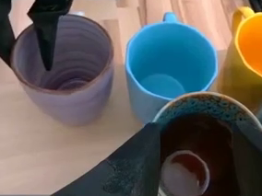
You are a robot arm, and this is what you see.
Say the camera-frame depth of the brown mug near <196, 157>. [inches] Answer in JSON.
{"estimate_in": 12.5}
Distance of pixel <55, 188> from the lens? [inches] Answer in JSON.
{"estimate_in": 12.7}
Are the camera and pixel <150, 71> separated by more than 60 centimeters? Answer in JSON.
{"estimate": false}
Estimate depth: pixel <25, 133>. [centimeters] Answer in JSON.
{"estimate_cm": 34.8}
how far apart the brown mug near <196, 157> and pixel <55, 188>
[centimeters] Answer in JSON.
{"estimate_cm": 15.0}
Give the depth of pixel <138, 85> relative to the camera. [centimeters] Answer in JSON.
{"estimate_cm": 26.8}
